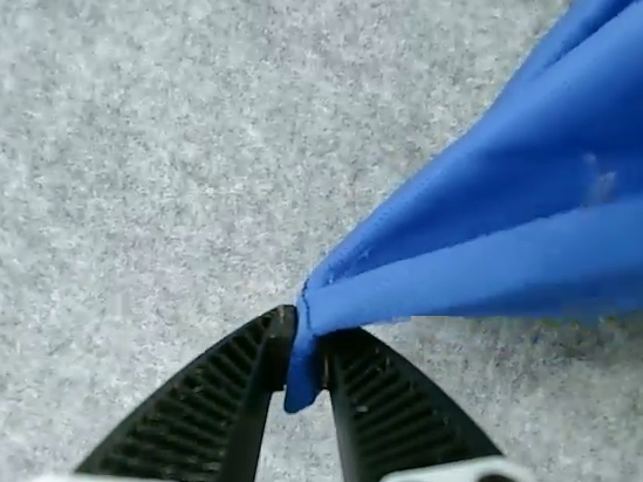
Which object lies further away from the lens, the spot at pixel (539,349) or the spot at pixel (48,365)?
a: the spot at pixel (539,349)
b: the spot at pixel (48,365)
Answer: b
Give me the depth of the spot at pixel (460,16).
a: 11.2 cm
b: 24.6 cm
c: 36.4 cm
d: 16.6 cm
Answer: d
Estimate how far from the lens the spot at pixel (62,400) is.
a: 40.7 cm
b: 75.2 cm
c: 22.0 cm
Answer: c
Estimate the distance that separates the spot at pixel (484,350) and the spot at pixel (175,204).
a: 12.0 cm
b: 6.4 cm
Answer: a
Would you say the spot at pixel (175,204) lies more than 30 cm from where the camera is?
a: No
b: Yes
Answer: a
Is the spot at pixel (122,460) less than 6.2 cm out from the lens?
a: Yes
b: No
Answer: b
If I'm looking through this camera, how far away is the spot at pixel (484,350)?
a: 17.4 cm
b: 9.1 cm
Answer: a
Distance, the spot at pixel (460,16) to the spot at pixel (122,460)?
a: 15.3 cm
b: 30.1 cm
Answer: a
